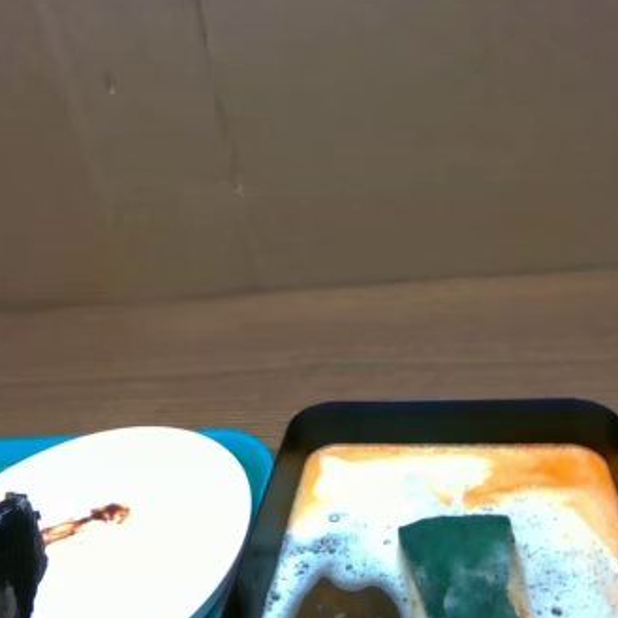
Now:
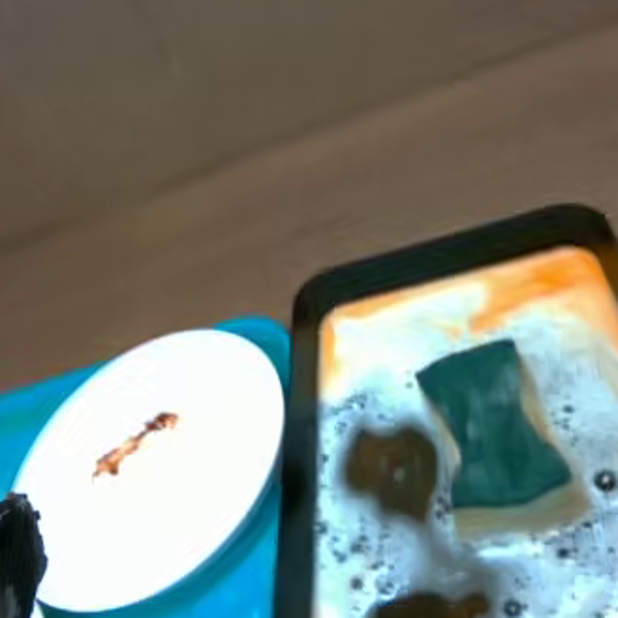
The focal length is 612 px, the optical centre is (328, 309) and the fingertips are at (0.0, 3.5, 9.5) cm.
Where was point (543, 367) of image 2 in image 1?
[536, 559]
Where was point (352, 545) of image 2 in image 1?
out of view
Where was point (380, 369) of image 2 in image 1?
[360, 517]
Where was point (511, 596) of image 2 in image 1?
out of view
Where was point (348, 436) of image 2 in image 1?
[307, 580]
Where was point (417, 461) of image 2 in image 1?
out of view
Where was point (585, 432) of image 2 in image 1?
out of view
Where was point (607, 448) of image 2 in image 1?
out of view
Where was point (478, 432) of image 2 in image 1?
[456, 603]
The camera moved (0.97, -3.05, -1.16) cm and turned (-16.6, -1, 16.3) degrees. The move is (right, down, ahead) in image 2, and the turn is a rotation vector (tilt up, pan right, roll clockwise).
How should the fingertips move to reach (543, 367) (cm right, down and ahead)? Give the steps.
Match in image 1: (536, 559)
Lens distortion: small
With the camera's turn undone = (536, 559) rotated by (16.6, 1, -16.3) degrees = (570, 308)
Disparity in y = 308 - 367 = -59 px
Pixels from centre = 308 - 309 = -1 px
Depth = (focal length * move down - pixels from centre * move ahead) / disparity = (612 * (-3.05) - (-1) * (-1.16)) / (-59) = (-1866.6 - 1.16) / (-59) = -1867.76 / (-59) = 31.7 cm
Right of the camera = (x - centre x) * depth / focal length = (543 - 328) * 31.7 / 612 = 11.1 cm
Down from the camera = (y - centre y) * depth / focal length = (367 - 309) * 31.7 / 612 = 3.0 cm
From the fingertips = (right, down, depth) - fingertips = (11.1, 3.0, 31.7) - (0.0, 3.5, 9.5) = (11.1, -0.5, 22.2) cm
Between the fingers? no
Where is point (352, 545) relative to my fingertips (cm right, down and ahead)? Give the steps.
Match in image 1: out of view, so can't triangulate
Estimated depth ~ 29.3 cm
Right of the camera = (x - centre x) * depth / focal length = (352 - 328) * 29.3 / 612 = 1.1 cm
Down from the camera = (y - centre y) * depth / focal length = (545 - 309) * 29.3 / 612 = 11.3 cm
From the fingertips = (right, down, depth) - fingertips = (1.1, 11.3, 29.3) - (0.0, 3.5, 9.5) = (1.1, 7.8, 19.8) cm
Between the fingers? no
